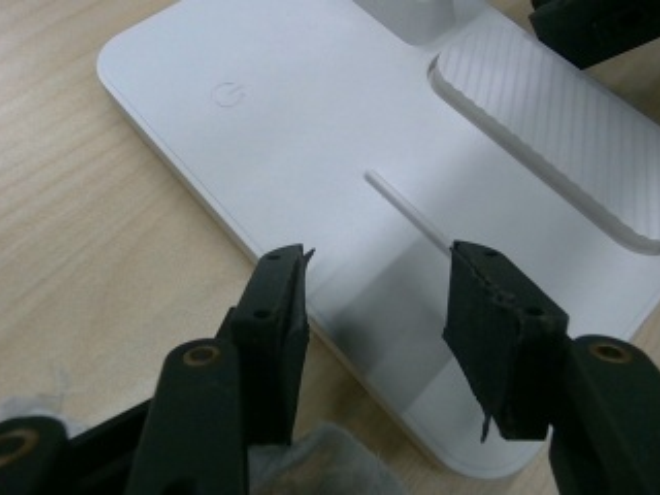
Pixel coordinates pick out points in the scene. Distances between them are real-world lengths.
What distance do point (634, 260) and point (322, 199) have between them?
0.086 metres

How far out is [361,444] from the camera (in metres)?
0.109

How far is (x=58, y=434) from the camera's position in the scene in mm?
55

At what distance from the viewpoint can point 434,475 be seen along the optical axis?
0.107 metres

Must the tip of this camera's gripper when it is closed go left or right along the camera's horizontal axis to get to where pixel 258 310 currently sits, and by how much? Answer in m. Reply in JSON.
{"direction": "left", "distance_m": 0.025}

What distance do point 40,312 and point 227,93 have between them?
8.0 centimetres

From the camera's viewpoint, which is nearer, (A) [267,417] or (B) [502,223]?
(A) [267,417]

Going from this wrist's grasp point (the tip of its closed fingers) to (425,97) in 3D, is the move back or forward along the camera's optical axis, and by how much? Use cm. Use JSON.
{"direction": "forward", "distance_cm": 2.5}

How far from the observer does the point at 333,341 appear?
0.353 ft

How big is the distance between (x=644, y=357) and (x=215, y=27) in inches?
5.75

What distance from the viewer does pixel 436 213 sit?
0.122 metres

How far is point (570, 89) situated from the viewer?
0.447 ft

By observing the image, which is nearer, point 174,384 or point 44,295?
point 174,384

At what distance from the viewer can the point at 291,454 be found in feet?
0.350

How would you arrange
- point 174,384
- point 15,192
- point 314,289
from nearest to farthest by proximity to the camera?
point 174,384 < point 314,289 < point 15,192

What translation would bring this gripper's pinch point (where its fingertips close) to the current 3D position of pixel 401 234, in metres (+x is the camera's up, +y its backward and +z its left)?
(0.010, -0.006, -0.005)

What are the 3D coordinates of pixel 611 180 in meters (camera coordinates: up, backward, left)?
(0.019, -0.122, -0.079)

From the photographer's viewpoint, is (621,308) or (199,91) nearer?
(621,308)

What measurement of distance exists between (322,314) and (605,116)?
0.105 m

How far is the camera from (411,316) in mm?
110

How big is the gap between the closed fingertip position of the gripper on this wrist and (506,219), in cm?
3.9

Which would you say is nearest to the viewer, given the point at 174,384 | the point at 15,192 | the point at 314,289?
the point at 174,384

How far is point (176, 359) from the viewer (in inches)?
2.59

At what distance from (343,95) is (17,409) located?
0.391ft

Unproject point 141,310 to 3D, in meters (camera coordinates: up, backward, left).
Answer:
(-0.017, -0.119, 0.050)

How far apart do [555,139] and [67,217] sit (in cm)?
14.3

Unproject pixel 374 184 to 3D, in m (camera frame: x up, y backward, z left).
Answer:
(0.018, -0.125, -0.012)
